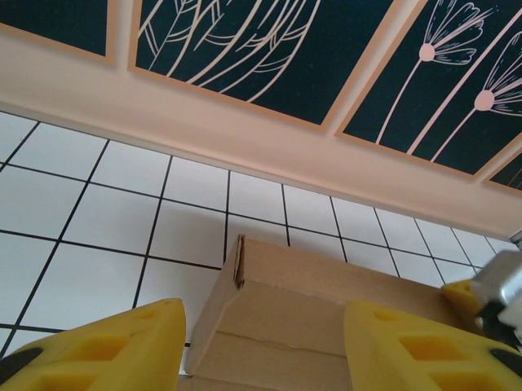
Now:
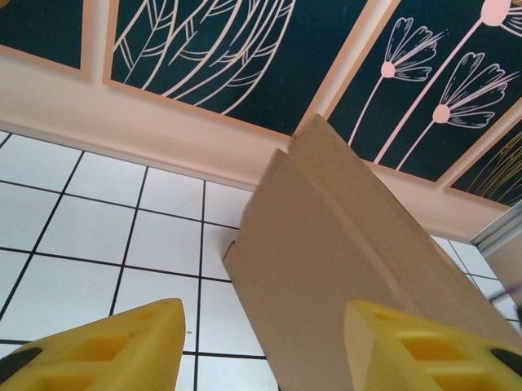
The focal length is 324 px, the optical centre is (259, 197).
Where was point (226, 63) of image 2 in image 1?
[253, 48]
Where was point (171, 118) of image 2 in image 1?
[196, 106]
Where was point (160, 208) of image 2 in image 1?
[184, 199]
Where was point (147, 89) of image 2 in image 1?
[171, 76]
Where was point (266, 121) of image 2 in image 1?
[293, 109]
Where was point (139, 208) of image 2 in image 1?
[163, 198]
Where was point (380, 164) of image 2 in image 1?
[413, 155]
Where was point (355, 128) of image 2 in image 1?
[388, 116]
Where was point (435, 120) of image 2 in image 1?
[476, 107]
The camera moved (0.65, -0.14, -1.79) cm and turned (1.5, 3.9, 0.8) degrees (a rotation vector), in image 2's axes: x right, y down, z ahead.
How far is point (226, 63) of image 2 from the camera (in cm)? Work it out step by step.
In image 1: (253, 48)
Lens distortion: small
Without the rotation = (253, 48) rotated by (-1.5, -3.9, -0.8) degrees = (229, 58)
Shift in y = 58 - 63 = -5 px, too small to triangulate
Estimated depth ~ 48.1 cm
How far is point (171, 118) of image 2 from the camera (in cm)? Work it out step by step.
In image 1: (196, 106)
Lens distortion: small
Without the rotation = (196, 106) rotated by (-1.5, -3.9, -0.8) degrees = (172, 115)
Shift in y = 115 - 118 = -3 px, too small to triangulate
Estimated depth ~ 53.3 cm
